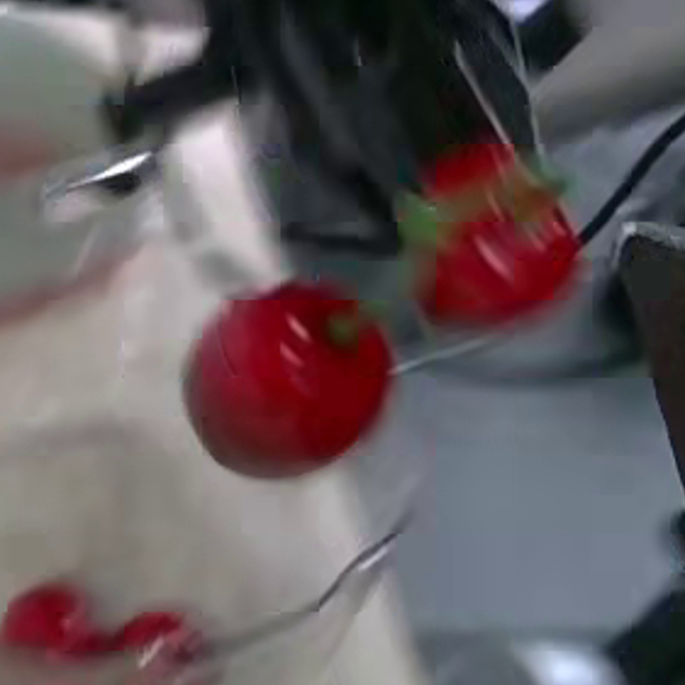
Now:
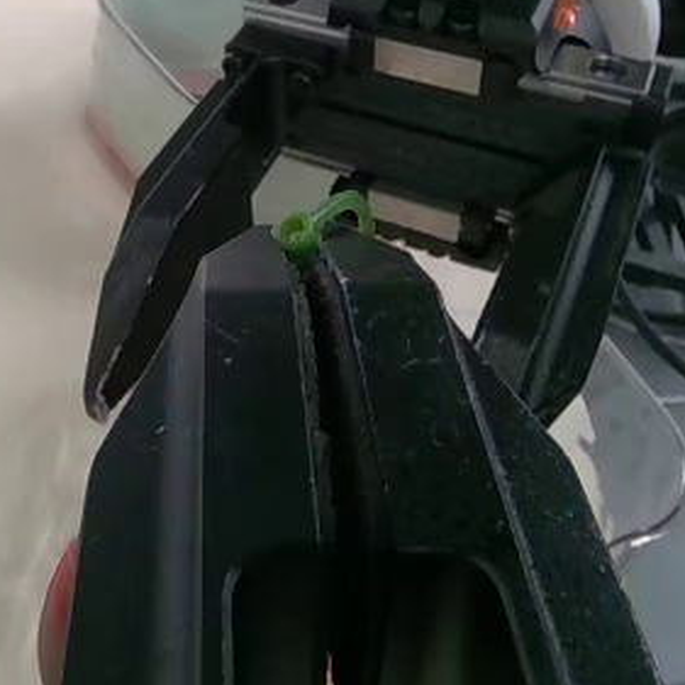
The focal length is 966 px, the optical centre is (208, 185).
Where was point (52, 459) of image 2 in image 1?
out of view
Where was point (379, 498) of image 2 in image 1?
on the gripper
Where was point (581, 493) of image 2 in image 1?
on the gripper
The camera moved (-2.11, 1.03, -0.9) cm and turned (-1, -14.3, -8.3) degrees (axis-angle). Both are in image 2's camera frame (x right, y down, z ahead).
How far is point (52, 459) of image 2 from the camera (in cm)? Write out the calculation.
Match in image 1: out of view, so can't triangulate
Depth by eye ≈ 31.0 cm
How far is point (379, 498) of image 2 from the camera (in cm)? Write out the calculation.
Match in image 1: it moves with the camera, so can't triangulate
Depth by eye ≈ 5.9 cm
